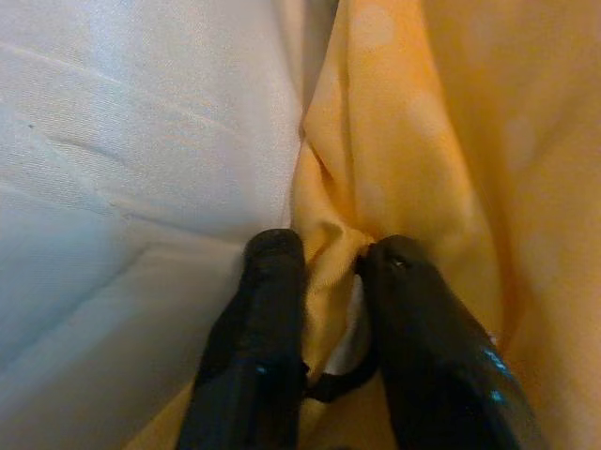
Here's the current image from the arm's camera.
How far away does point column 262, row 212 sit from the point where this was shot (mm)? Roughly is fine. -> About 97mm from the camera.
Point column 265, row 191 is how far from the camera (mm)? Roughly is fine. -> Around 99mm.
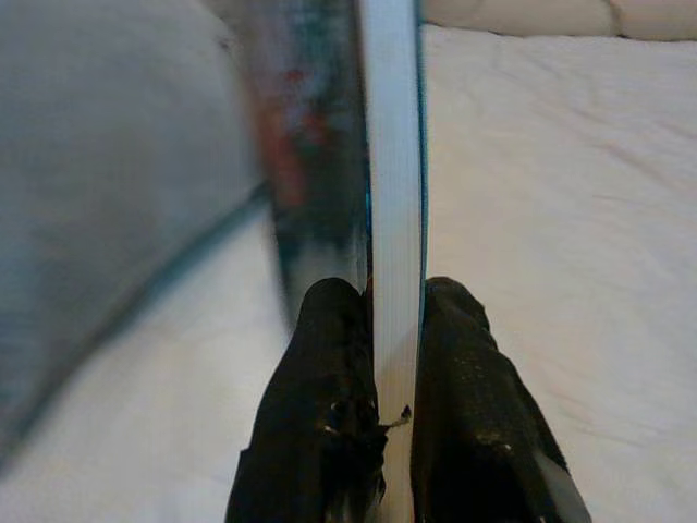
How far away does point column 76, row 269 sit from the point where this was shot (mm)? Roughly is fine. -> About 250mm from the camera.
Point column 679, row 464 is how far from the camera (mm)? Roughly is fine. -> Around 242mm.
